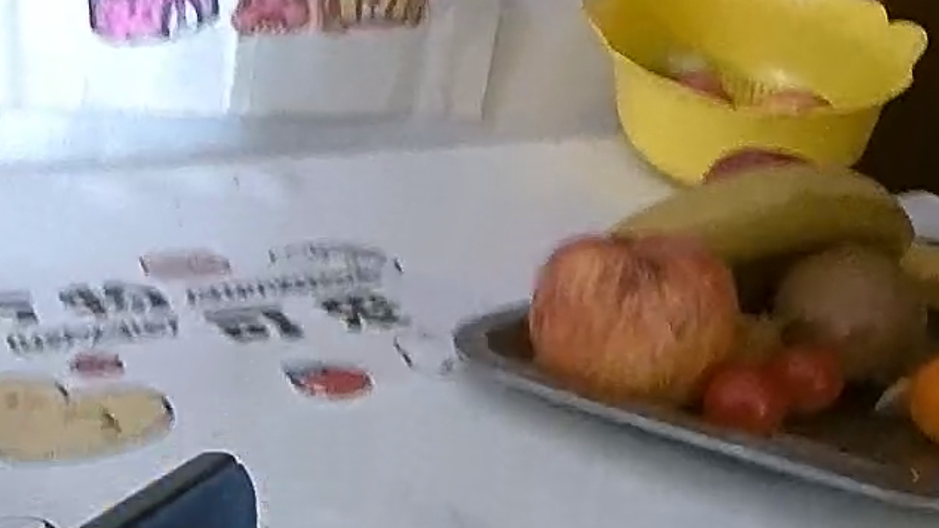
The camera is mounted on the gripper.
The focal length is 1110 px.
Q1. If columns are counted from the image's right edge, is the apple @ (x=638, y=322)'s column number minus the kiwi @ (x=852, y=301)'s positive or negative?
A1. positive

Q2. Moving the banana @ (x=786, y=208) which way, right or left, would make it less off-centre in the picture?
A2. left

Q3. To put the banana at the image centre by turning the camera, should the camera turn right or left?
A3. right

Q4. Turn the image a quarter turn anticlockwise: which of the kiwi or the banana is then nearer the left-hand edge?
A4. the banana

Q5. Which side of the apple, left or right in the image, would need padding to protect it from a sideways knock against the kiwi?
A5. right

